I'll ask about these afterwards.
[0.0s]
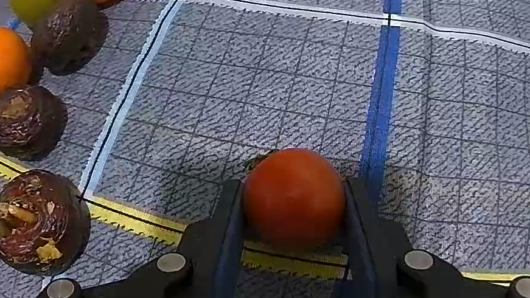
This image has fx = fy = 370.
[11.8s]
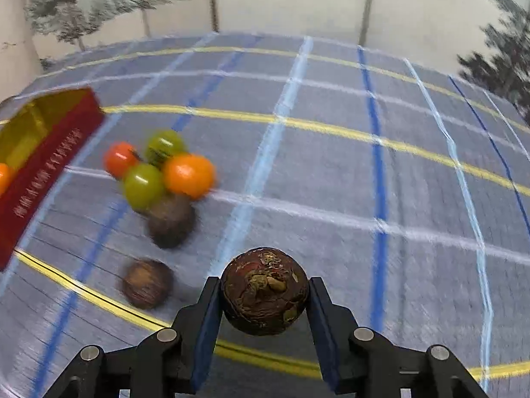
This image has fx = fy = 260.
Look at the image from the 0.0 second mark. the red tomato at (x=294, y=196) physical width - 3.0 cm
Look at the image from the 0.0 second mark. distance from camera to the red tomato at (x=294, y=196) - 10.3 cm
